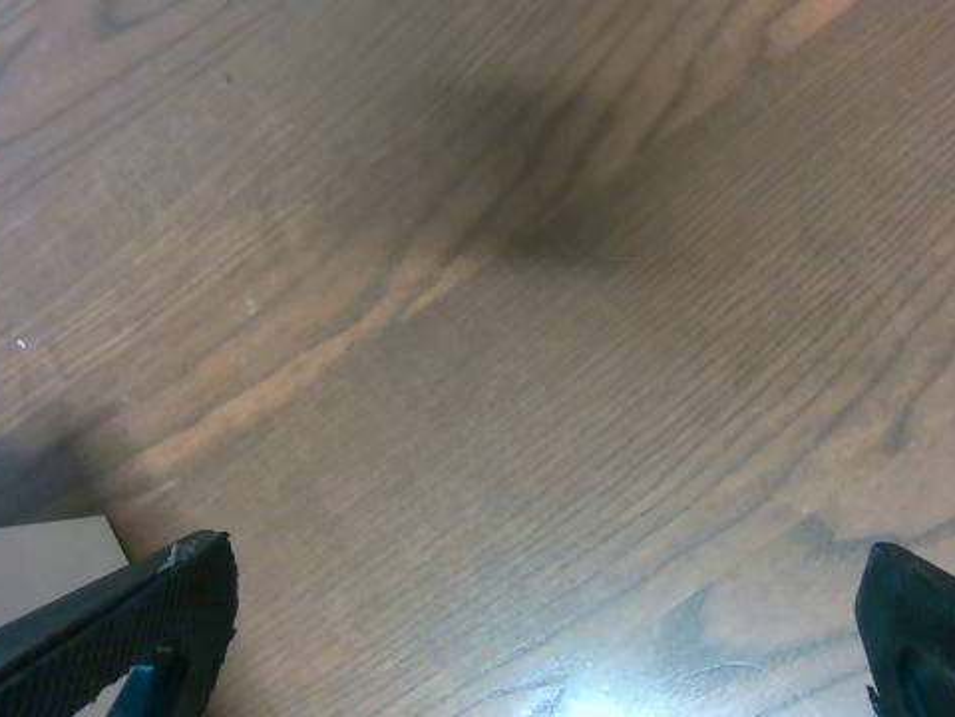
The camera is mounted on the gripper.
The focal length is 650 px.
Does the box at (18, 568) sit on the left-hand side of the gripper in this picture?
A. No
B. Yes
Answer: B. Yes
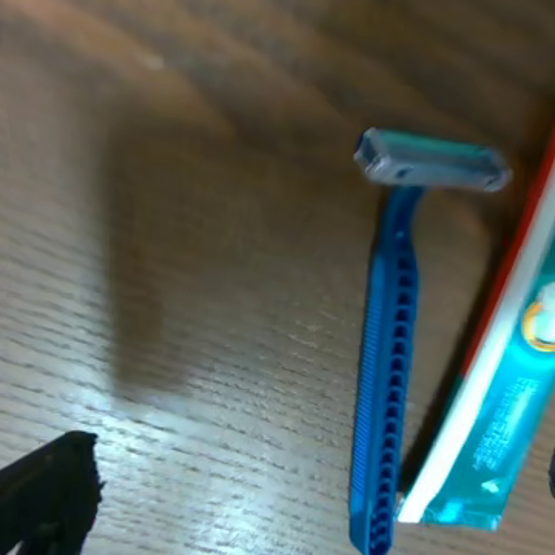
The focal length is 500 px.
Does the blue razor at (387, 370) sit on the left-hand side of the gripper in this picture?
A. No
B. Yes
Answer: A. No
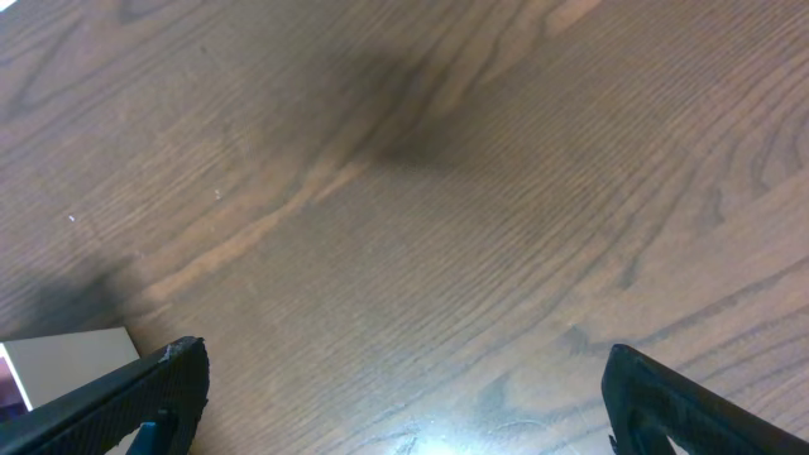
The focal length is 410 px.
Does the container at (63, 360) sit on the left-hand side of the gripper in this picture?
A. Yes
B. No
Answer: A. Yes
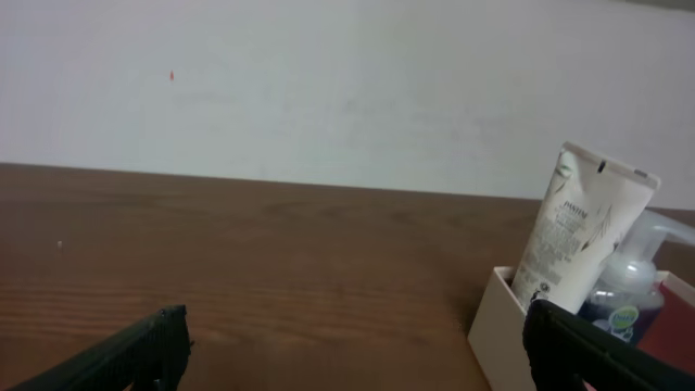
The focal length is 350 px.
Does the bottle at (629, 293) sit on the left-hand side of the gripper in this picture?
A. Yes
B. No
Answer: B. No
